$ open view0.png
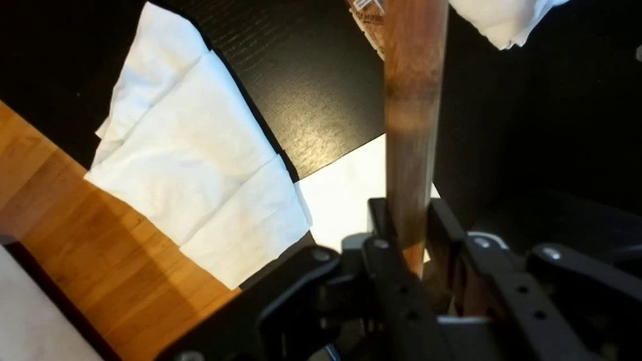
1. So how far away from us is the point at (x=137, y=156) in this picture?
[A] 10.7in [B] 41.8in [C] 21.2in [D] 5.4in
[C]
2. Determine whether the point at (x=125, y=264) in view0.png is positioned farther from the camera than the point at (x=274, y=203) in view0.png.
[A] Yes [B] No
[A]
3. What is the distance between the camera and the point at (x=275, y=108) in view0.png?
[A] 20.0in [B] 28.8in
[A]
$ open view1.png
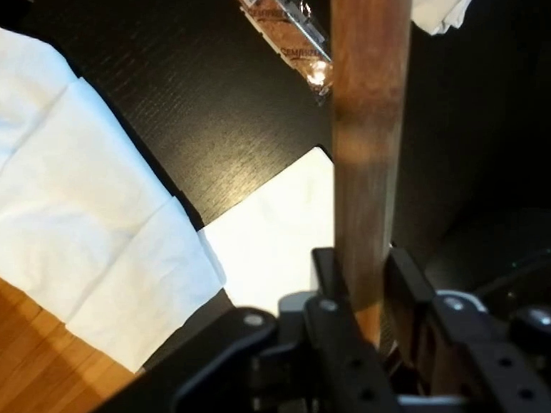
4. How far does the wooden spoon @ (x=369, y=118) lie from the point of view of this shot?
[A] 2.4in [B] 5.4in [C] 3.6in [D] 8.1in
[B]
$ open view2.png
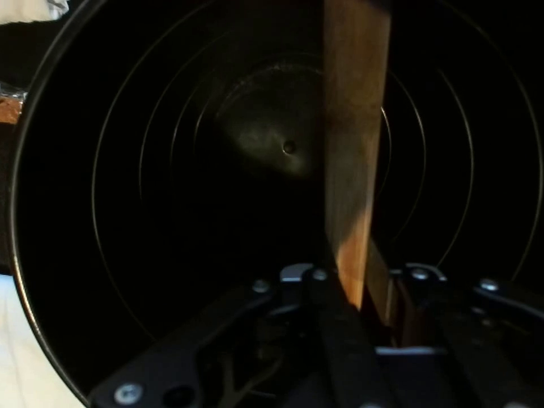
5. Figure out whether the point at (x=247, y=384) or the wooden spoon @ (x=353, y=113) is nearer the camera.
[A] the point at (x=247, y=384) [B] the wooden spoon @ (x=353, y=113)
[A]
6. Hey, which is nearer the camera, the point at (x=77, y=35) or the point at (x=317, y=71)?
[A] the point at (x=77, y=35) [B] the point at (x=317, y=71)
[A]
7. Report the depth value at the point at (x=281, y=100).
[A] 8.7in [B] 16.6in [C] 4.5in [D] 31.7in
[B]
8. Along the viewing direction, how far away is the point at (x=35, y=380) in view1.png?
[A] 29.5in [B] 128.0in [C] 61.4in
[C]
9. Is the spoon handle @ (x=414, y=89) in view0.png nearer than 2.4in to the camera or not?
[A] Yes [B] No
[B]
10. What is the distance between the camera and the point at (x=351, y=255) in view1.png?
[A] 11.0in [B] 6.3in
[B]
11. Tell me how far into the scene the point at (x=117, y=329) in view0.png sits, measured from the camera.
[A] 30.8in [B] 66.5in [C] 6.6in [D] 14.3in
[B]
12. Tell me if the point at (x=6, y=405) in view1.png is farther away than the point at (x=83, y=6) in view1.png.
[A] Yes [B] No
[A]
